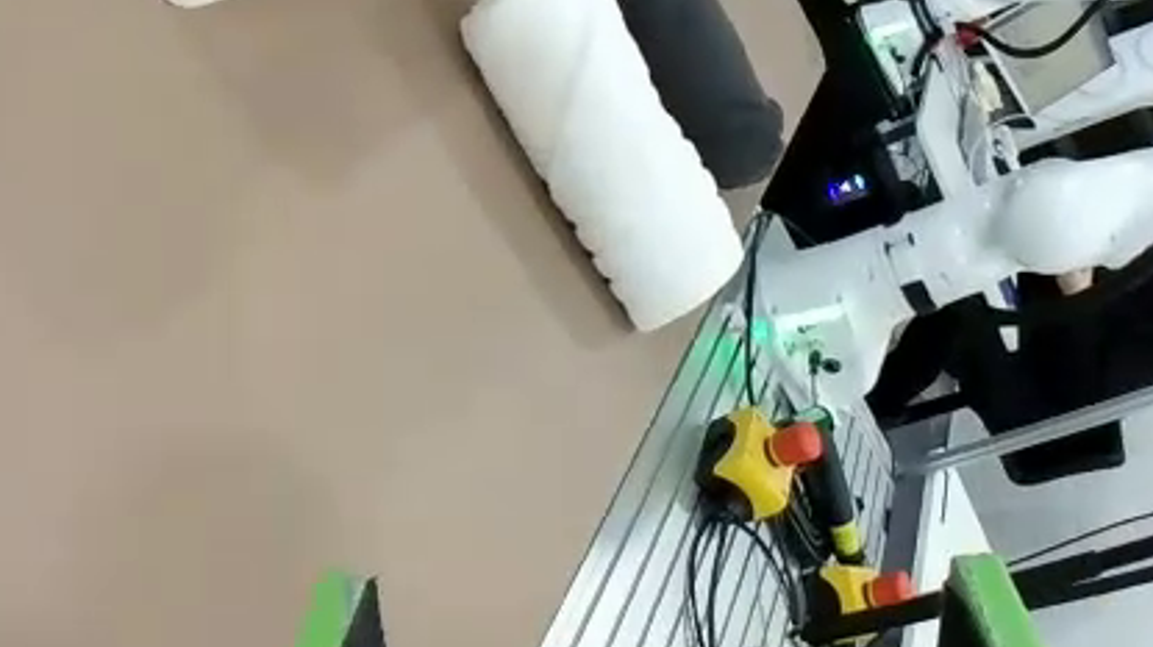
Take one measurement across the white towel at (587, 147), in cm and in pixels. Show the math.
Actual size ≈ 7.6 cm
Opposite edges: (541, 173), (663, 107)
Size in the image = √((663 - 541)² + (173 - 107)²) = 139 px
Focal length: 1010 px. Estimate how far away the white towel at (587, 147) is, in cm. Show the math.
Depth = focal length · actual size / size in the image = 1010 · 7.6 / 139 = 55.2 cm
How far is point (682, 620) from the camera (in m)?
0.803
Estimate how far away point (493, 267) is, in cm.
50.2
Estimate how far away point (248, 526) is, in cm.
33.3
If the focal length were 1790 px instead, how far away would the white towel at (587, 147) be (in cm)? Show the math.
Depth = focal length · actual size / size in the image = 1790 · 7.6 / 139 = 97.9 cm
